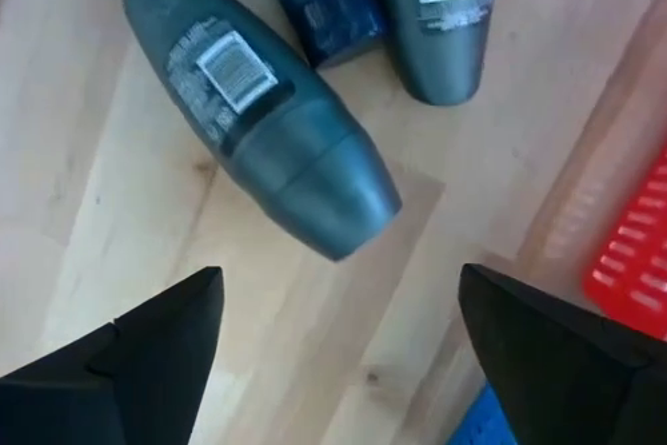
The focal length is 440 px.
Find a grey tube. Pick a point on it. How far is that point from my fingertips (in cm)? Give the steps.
Where the fingertips would meet: at (351, 289), depth ≈ 10.9 cm
Grey tube: at (260, 111), depth ≈ 13.2 cm
Forward = object depth - fingertip depth = 13.2 - 10.9 = 2.3 cm
Right of the fingertips ≈ -2.5 cm
Down from the fingertips ≈ -5.0 cm
Straight-line distance = sqrt(forward^2 + right^2 + down^2) = sqrt(2.3^2 + (-2.5)^2 + (-5.0)^2) = 6.0 cm
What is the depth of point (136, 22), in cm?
14.2
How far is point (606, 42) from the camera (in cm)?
16.9
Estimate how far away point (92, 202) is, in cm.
16.9
